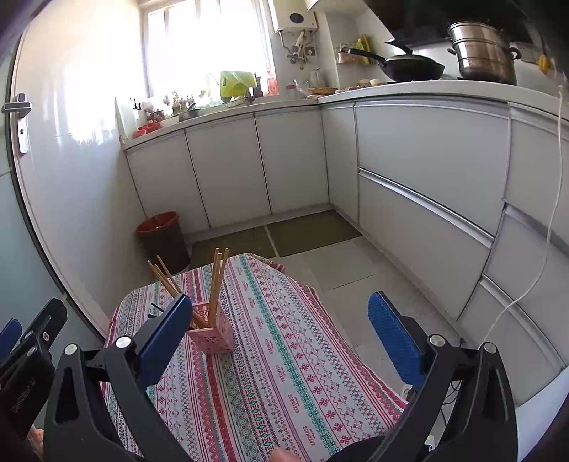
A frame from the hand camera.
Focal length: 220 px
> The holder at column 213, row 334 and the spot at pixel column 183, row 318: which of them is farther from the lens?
holder at column 213, row 334
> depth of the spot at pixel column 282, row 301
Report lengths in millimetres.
533
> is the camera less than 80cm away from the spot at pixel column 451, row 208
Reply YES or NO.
YES.
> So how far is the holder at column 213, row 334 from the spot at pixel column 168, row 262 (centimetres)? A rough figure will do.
88
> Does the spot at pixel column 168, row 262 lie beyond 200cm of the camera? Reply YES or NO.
NO.
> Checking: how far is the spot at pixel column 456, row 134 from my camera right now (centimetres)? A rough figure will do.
38
